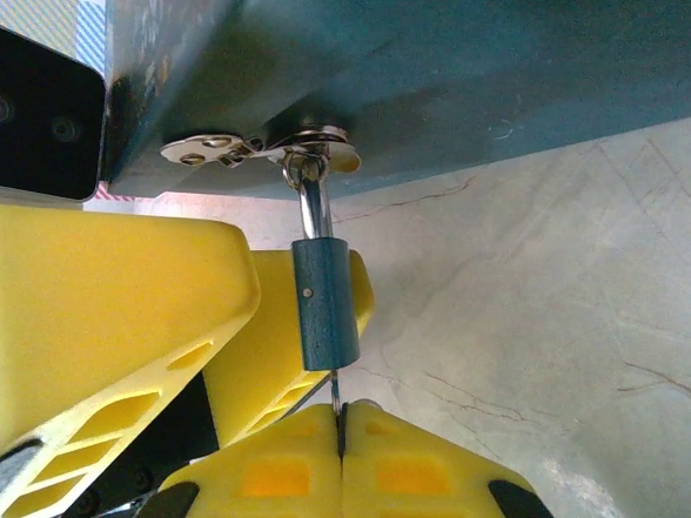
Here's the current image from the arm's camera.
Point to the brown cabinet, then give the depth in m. I can't find the brown cabinet in this picture.
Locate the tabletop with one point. (551, 325)
